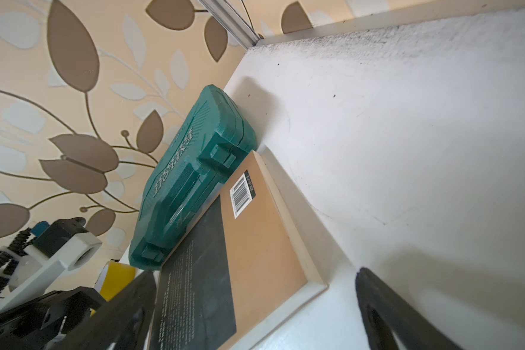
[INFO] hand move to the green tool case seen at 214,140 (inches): left: 1.8, up: 0.5, forward: 6.1
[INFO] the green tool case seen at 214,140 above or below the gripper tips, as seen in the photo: above
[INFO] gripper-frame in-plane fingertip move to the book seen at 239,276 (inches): left: 0.4, down: 2.0
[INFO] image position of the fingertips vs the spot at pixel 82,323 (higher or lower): higher
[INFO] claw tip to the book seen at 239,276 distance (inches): 2.6
